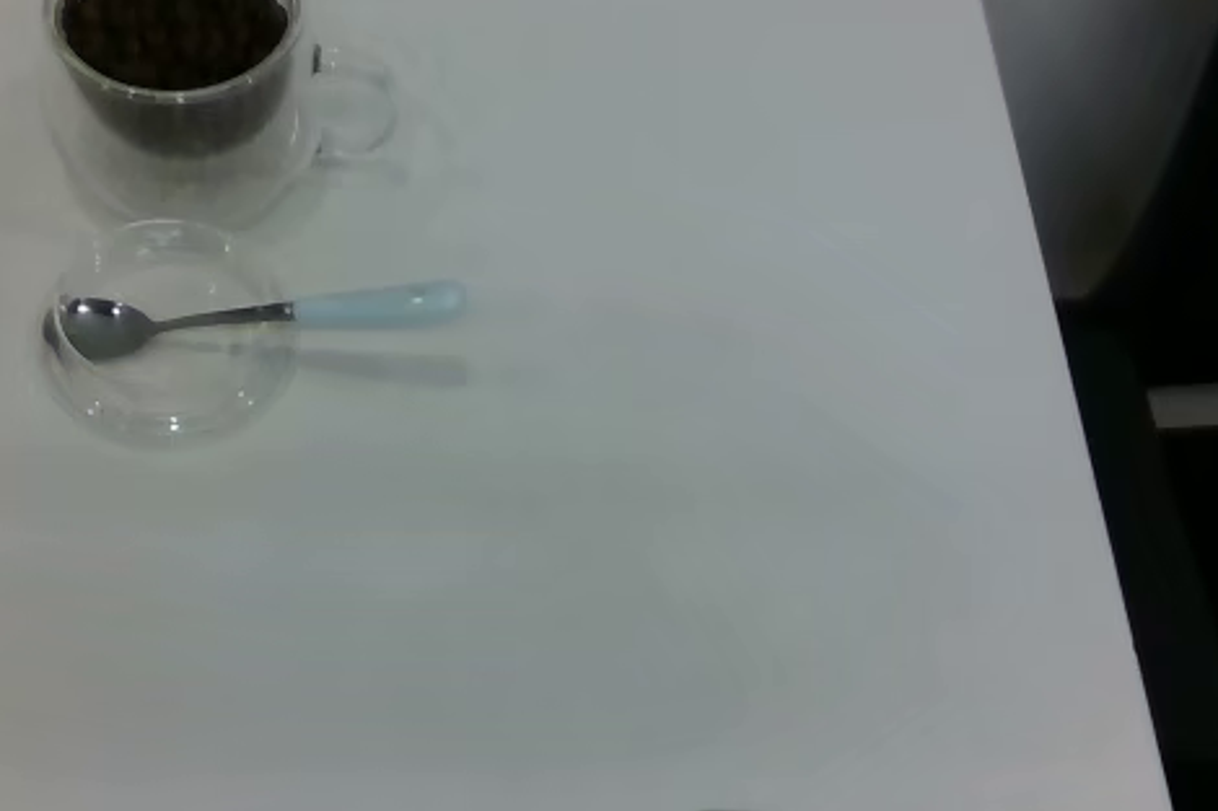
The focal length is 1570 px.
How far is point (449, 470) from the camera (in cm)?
53.8
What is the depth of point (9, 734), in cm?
48.0
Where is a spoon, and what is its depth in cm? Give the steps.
Pixel: (107, 330)
Opposite edges: (63, 331), (459, 312)
Apparent size = √((459 - 63)² + (331 - 312)²) = 396 px
Actual size ≈ 14.0 cm
Distance = focal length · actual size / apparent size = 1570 · 14.0 / 396 = 55.5 cm
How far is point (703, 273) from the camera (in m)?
0.587
